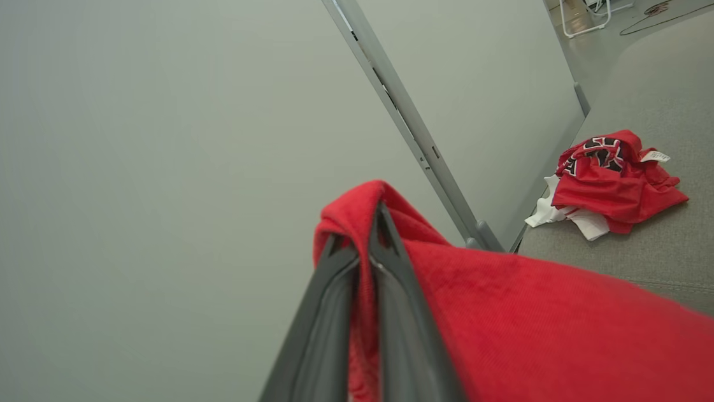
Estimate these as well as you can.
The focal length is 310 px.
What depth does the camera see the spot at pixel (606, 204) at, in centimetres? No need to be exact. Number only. 43
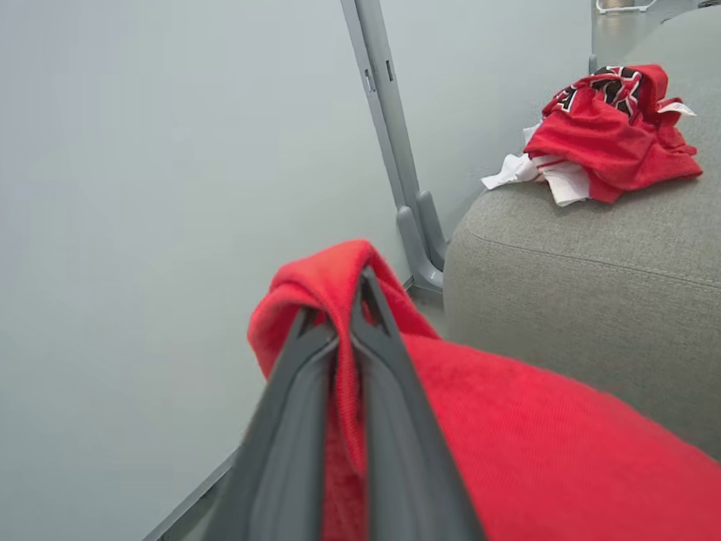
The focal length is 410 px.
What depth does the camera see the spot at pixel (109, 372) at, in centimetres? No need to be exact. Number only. 48
